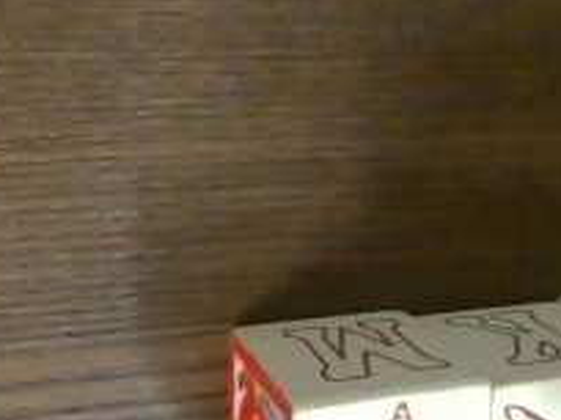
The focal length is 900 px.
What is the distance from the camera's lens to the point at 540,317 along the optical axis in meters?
0.152

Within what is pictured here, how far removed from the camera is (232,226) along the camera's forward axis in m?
0.141

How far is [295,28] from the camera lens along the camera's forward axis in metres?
0.137

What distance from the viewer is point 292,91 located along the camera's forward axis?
5.47 inches

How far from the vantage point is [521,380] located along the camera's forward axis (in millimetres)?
129

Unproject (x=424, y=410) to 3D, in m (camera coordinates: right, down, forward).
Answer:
(0.020, 0.028, 0.123)

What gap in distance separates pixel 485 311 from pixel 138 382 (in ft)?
0.197

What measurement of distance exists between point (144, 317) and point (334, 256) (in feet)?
0.107

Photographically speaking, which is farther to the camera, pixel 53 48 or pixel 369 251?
pixel 369 251

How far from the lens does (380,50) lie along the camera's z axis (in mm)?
142

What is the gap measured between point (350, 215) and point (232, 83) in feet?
0.097

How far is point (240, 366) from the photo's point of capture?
13.9 centimetres

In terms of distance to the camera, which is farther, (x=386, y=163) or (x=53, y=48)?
(x=386, y=163)

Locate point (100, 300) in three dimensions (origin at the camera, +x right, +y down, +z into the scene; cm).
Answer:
(-2.8, 1.4, 13.6)

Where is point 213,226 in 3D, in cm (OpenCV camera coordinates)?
(-1.1, 0.3, 14.0)

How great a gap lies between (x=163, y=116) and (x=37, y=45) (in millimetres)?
21

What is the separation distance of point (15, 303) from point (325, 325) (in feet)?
0.162

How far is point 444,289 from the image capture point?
0.513 feet

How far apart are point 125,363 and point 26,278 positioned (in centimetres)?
2.1

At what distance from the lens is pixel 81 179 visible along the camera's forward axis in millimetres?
131
